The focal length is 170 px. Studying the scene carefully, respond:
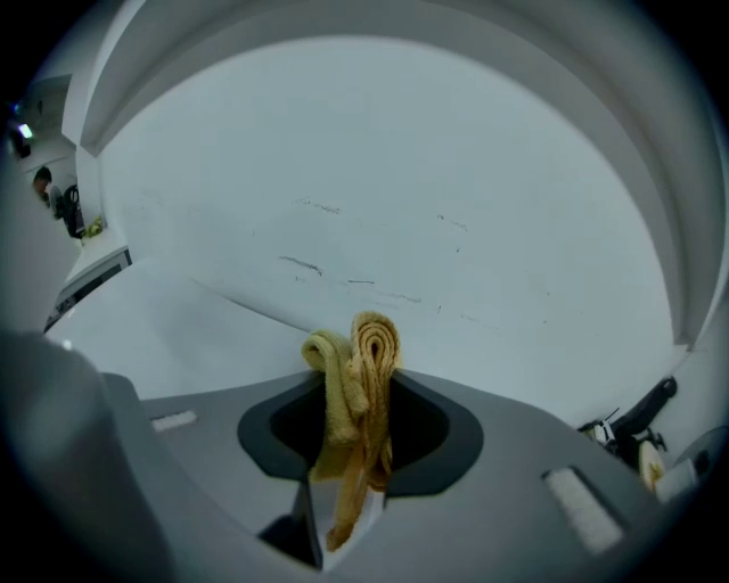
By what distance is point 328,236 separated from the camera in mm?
240

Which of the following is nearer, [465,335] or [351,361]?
[351,361]

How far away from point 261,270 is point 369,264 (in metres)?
0.205

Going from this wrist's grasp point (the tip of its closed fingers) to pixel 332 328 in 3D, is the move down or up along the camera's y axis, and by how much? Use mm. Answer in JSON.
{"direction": "down", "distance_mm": 26}

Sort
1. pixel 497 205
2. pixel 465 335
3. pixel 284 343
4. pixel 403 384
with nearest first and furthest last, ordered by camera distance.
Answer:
pixel 403 384 → pixel 497 205 → pixel 465 335 → pixel 284 343

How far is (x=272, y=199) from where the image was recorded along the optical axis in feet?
0.744

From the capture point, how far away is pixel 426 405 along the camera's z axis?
0.220 ft

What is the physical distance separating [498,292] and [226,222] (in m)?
0.485

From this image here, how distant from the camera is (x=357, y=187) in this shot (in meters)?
0.201

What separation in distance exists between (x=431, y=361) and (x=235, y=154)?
0.520m

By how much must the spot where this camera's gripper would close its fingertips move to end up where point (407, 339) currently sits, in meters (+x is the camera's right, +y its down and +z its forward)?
(0.086, 0.043, 0.197)

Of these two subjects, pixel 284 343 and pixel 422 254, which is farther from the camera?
pixel 284 343

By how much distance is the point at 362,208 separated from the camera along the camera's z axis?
213 mm

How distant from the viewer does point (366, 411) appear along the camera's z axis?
8.1cm

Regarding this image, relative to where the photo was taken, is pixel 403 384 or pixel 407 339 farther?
pixel 407 339

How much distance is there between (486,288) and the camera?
229 millimetres

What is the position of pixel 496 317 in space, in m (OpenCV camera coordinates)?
(0.223, 0.050, 0.247)

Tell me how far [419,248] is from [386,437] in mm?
210

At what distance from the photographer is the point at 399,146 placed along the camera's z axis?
0.168m

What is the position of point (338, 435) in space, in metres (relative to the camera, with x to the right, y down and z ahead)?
(-0.013, 0.078, 0.073)

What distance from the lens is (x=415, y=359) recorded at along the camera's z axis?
1.061 feet

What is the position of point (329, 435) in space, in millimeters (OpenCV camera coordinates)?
(-19, 81, 76)

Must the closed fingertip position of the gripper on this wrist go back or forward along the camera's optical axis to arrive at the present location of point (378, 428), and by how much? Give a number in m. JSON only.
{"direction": "back", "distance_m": 0.021}

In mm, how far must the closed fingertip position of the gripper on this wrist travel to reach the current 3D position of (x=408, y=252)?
173

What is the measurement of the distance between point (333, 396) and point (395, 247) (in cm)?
19.5

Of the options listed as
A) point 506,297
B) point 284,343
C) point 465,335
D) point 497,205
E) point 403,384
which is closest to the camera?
point 403,384

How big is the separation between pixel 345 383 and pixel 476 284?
0.778 feet
